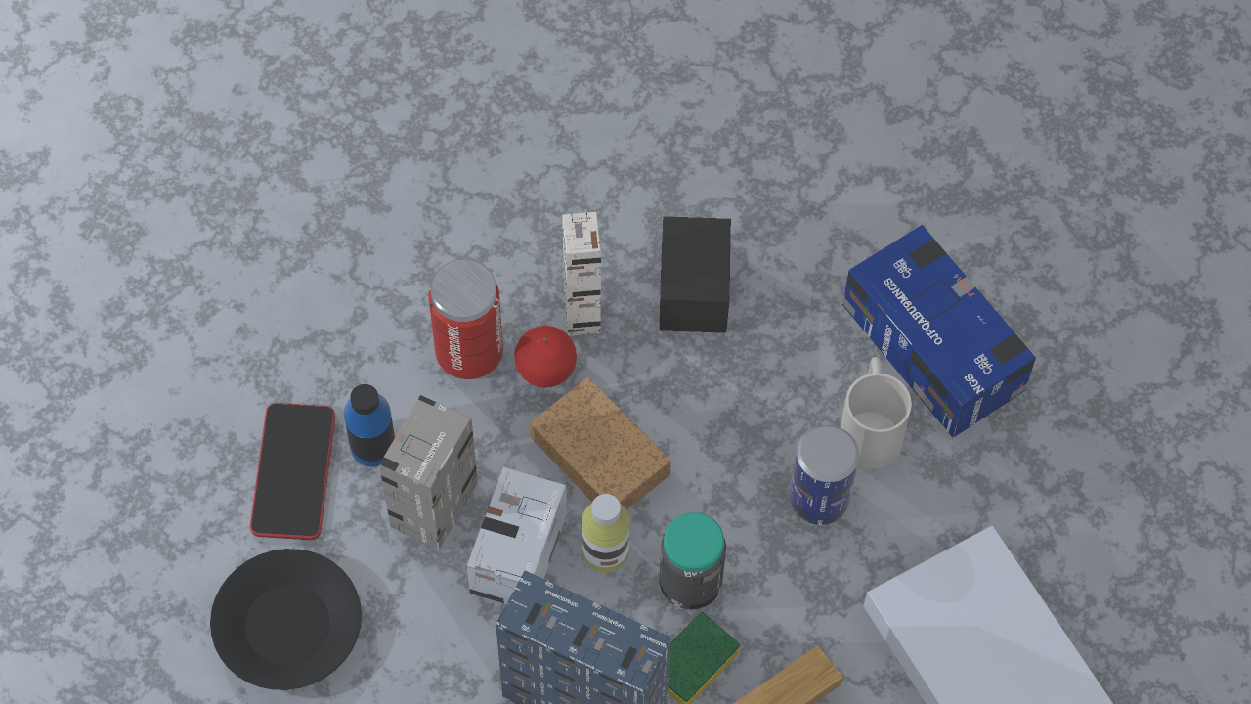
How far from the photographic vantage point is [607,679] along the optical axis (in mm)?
2537

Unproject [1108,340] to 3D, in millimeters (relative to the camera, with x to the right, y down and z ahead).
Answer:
(545, -13, 2941)

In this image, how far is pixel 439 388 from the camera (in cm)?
290.6

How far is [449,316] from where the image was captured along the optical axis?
9.135 ft

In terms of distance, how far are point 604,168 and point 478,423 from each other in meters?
0.358

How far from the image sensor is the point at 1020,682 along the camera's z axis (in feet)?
8.889

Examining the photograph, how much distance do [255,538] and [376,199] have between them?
43.9 cm

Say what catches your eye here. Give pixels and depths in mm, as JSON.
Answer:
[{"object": "mug", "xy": [877, 416], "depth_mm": 2891}]

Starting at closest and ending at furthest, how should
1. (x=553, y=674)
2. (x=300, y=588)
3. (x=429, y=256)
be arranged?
1. (x=553, y=674)
2. (x=300, y=588)
3. (x=429, y=256)

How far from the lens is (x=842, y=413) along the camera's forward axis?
2.897m

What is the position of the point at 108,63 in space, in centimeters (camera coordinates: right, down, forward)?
(-61.4, -34.3, 309.8)

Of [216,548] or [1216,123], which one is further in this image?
[1216,123]

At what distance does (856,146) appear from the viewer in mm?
3055

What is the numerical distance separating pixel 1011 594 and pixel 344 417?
0.733 m

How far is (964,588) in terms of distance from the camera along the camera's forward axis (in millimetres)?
2757

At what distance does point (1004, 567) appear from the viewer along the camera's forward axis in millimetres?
2768

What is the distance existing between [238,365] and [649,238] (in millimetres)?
489

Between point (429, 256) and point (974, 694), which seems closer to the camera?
point (974, 694)
